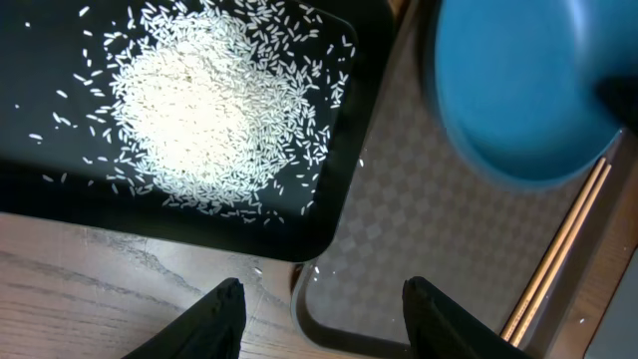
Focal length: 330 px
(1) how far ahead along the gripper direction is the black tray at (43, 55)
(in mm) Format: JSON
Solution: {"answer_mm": 136}
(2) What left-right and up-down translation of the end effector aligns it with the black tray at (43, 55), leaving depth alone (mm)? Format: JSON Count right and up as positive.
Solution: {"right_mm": -168, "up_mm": 55}
